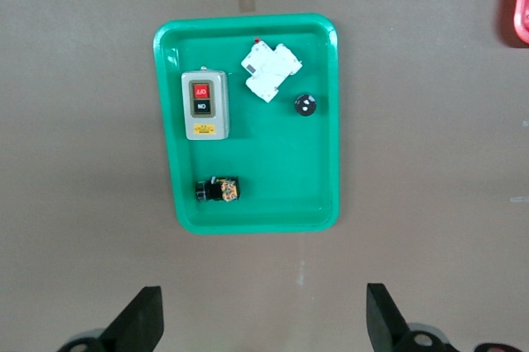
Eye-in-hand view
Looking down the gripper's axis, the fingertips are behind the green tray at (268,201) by 16 inches.
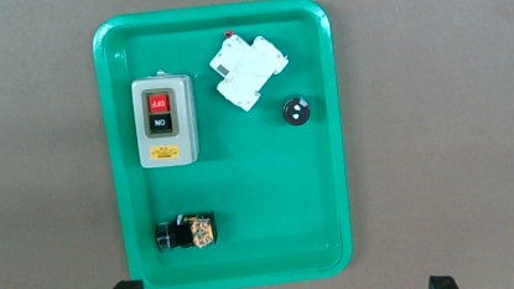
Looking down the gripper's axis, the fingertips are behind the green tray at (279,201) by 17 inches.
